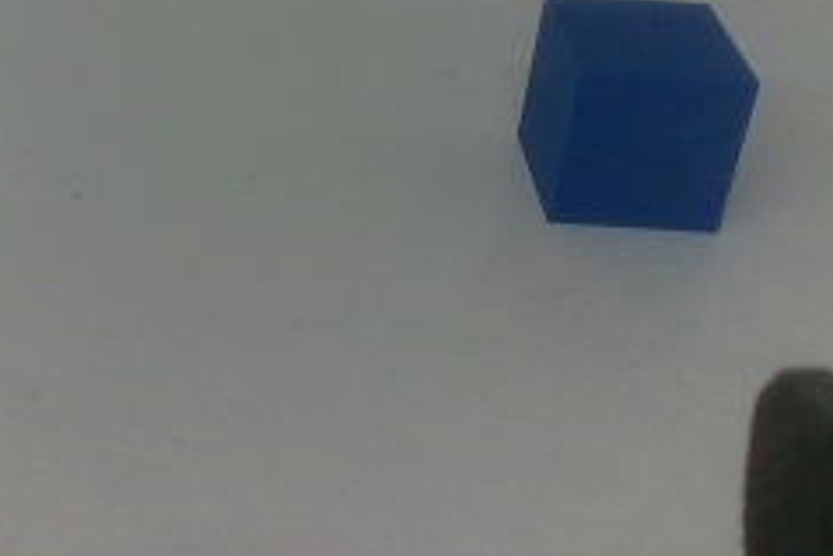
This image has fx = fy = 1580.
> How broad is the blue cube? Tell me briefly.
Around 6.4 cm, I'd say.
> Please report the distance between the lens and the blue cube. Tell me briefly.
About 43.7 cm from the camera.
